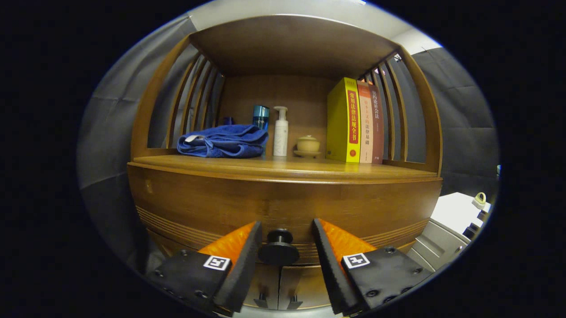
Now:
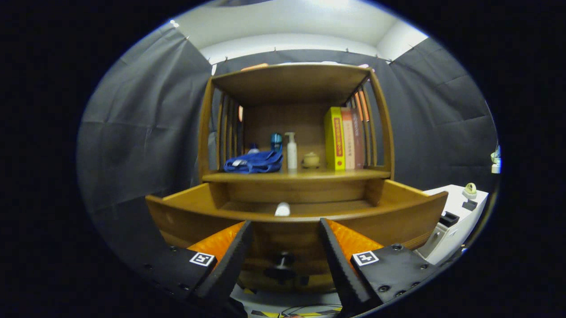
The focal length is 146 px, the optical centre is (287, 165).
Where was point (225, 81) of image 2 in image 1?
[205, 36]
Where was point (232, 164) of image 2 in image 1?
[185, 140]
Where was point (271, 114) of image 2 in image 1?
[258, 84]
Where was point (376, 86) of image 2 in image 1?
[411, 61]
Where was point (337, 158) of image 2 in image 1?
[350, 146]
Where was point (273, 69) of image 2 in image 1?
[272, 19]
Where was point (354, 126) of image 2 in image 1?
[374, 106]
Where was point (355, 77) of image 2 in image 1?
[380, 49]
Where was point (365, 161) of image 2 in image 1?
[386, 154]
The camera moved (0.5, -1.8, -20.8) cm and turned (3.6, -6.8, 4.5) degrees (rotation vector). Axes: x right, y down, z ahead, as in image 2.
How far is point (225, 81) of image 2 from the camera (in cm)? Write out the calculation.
In image 1: (205, 36)
Lens distortion: too large to triangulate
Depth ≈ 43.5 cm
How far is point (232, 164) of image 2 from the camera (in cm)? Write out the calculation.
In image 1: (185, 140)
Lens distortion: too large to triangulate
Depth ≈ 48.7 cm
